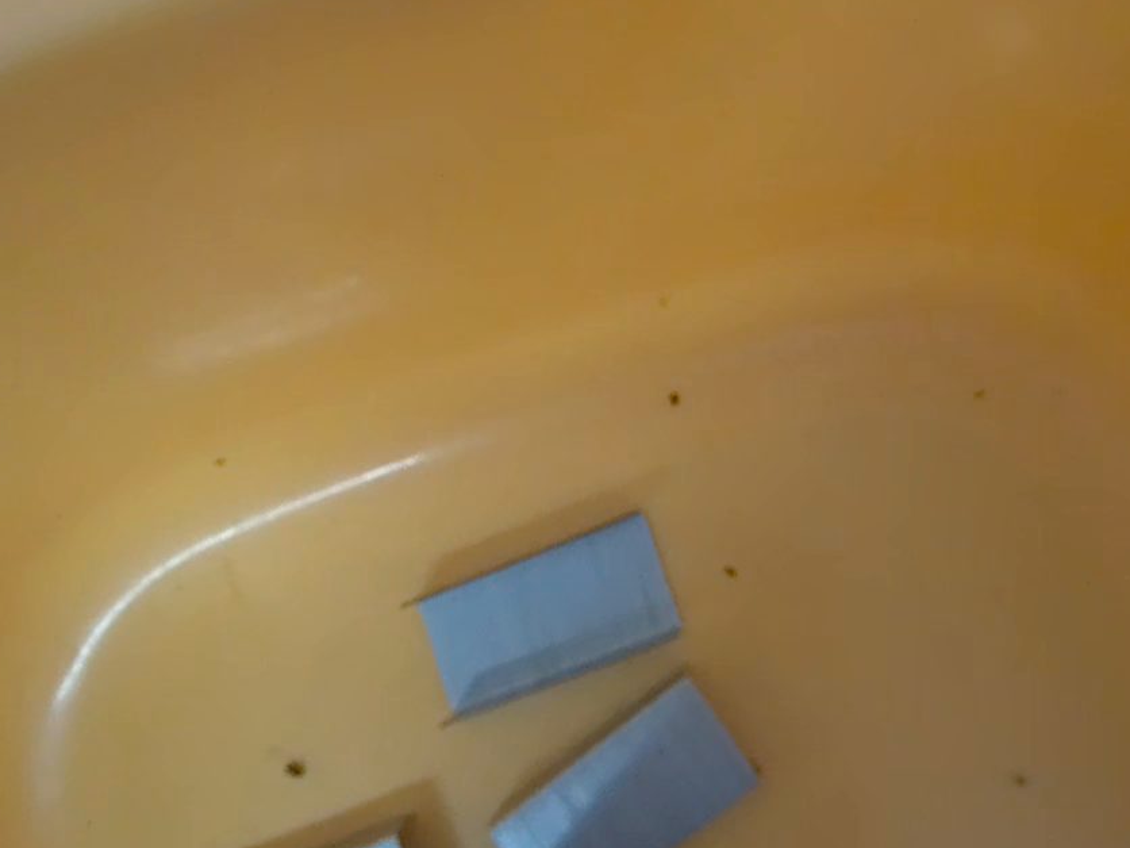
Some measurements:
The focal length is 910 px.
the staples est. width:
1.3 cm
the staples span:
2.6 cm
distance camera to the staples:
9.6 cm
